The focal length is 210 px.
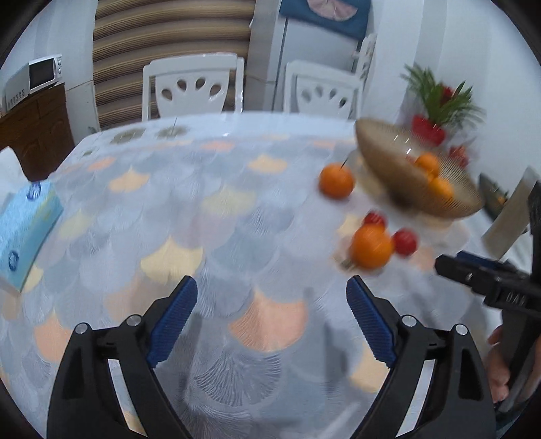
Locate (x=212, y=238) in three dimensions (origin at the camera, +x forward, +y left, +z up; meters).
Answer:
(0.183, 0.053, -0.015)

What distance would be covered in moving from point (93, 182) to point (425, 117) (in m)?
1.056

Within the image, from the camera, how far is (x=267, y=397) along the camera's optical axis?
9.7 centimetres

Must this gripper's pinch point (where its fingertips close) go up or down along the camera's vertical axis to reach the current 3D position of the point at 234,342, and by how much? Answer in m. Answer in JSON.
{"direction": "down", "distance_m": 0.046}

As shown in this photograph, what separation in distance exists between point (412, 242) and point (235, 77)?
741 mm

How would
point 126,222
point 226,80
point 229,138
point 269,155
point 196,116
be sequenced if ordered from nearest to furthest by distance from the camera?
point 126,222 < point 269,155 < point 229,138 < point 196,116 < point 226,80

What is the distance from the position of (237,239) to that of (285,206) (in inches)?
2.74

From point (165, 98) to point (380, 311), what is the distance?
0.800m

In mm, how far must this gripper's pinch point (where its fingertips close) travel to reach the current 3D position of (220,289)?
45

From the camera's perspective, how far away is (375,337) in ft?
0.236

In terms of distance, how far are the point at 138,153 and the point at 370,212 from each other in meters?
0.327

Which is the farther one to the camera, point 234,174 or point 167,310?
point 234,174

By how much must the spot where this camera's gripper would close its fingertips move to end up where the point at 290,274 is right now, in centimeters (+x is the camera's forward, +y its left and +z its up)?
(3.7, -1.7, -0.8)

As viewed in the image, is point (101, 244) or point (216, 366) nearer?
point (216, 366)

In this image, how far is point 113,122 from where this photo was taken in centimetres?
120.7

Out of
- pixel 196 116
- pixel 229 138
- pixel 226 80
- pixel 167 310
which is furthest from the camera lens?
pixel 226 80

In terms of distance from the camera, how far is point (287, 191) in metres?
0.245

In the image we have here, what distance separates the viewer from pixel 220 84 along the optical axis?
1.972 feet

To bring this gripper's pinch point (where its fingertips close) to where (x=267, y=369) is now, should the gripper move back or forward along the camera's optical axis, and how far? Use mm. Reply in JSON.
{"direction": "back", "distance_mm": 19}

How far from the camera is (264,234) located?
0.195 m

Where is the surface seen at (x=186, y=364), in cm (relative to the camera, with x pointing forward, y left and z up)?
(10.5, 5.5, -9.3)

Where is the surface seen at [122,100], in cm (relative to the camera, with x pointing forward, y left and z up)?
(113.0, 117.4, 97.1)

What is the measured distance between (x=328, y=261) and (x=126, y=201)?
22.6cm

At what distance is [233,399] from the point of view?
94mm

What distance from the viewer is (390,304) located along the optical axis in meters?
0.080

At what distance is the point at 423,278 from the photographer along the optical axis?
0.177 m

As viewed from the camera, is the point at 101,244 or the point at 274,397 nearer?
the point at 274,397
